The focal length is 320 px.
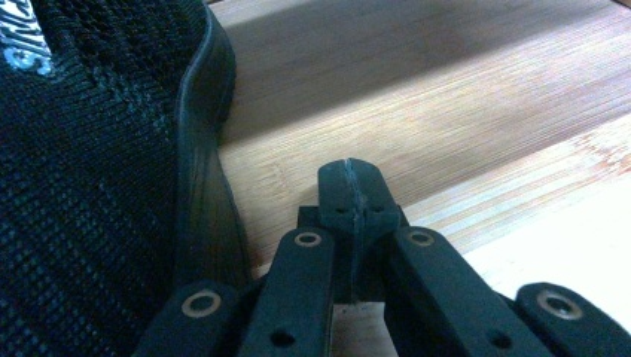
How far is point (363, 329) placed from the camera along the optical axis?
0.084 m

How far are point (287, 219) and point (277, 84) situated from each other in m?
0.074

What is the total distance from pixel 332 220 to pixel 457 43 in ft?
0.436

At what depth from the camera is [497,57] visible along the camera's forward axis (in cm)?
15.3

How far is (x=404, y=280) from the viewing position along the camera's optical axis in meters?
0.065

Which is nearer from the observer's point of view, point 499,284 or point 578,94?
point 499,284

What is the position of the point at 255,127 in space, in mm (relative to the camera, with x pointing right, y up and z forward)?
(-26, 23, 143)

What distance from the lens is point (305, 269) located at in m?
0.062

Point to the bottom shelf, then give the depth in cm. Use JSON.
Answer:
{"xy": [448, 97], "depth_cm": 14.2}

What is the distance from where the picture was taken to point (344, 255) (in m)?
0.079

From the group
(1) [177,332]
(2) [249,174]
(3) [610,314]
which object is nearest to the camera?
(1) [177,332]

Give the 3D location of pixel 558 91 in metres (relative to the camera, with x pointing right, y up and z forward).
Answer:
(0.105, 0.037, 0.137)

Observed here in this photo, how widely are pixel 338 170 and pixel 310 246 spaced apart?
0.104 ft

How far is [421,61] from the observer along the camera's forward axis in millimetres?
157

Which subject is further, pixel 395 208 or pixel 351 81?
pixel 351 81

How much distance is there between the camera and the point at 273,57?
17.1 centimetres

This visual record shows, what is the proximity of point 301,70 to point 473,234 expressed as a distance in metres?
0.109

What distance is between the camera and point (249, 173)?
5.11 inches
